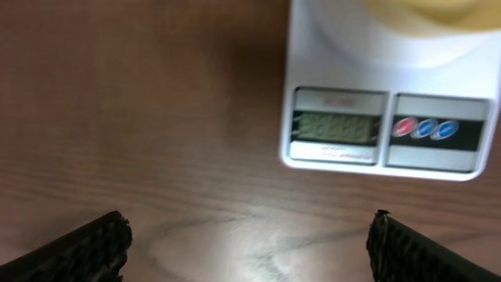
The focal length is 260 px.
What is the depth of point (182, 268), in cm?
22.4
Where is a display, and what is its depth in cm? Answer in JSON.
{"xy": [331, 128], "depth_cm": 19.0}
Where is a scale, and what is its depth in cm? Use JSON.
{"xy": [390, 112], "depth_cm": 18.5}
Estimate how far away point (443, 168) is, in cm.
18.9
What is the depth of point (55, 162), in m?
0.225
